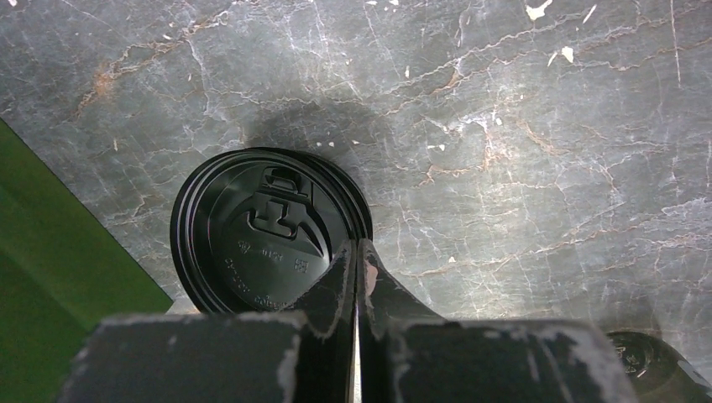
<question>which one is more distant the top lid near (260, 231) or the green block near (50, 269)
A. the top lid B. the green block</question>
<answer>B. the green block</answer>
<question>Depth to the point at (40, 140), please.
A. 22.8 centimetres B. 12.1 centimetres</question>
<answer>A. 22.8 centimetres</answer>
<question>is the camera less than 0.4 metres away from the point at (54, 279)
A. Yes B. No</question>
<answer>A. Yes</answer>
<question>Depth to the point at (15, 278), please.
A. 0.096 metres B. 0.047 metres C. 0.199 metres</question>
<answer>C. 0.199 metres</answer>
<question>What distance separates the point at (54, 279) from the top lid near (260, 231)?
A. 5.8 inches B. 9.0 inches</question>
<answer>A. 5.8 inches</answer>
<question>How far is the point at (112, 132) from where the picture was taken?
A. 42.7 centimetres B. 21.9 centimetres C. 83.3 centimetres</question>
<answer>B. 21.9 centimetres</answer>
